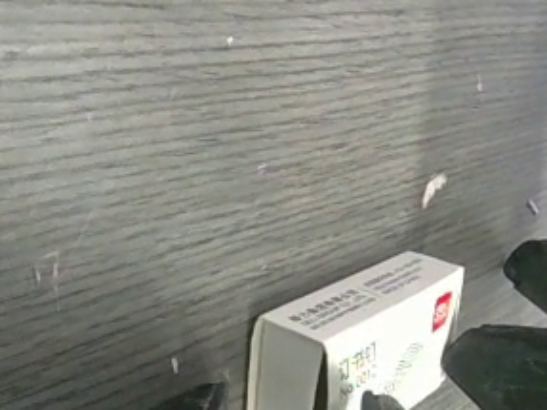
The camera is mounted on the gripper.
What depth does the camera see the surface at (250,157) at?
The camera sees the surface at (250,157) at a depth of 142 millimetres.
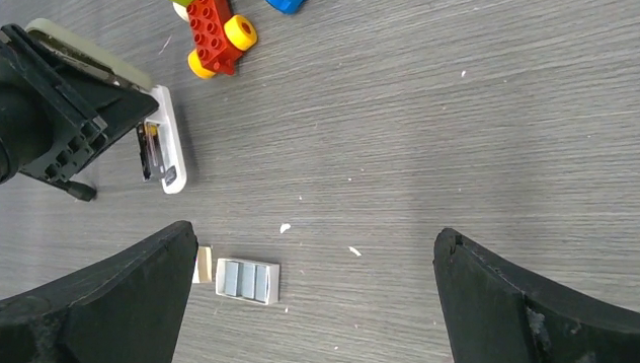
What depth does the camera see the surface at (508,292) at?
The camera sees the surface at (508,292) at a depth of 89 millimetres.
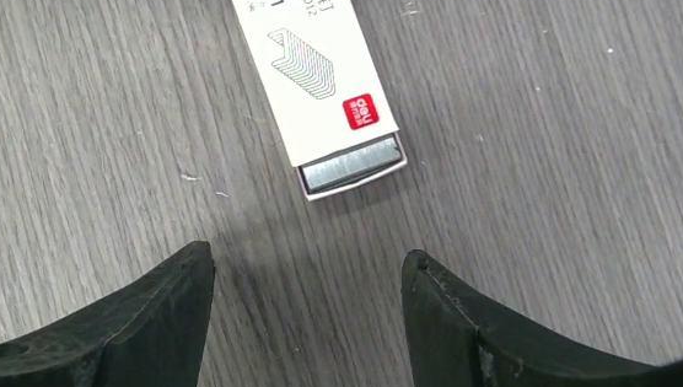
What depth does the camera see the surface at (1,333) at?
The camera sees the surface at (1,333) at a depth of 151 millimetres.
